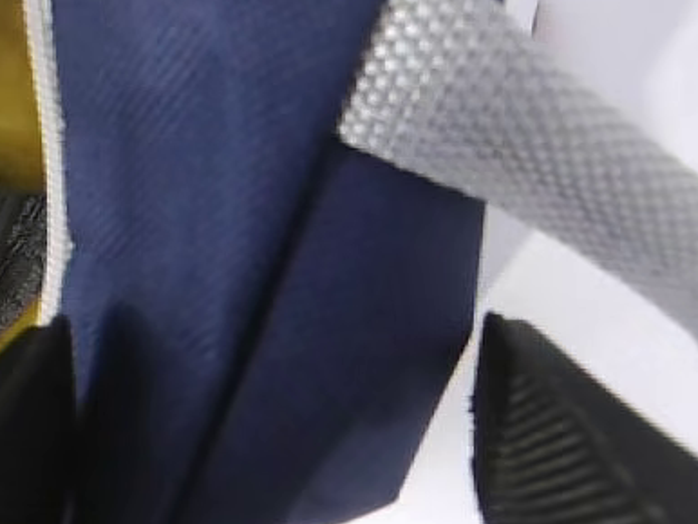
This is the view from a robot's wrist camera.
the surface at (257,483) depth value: 11.1 cm
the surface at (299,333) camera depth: 10.6 cm
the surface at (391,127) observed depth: 9.9 cm
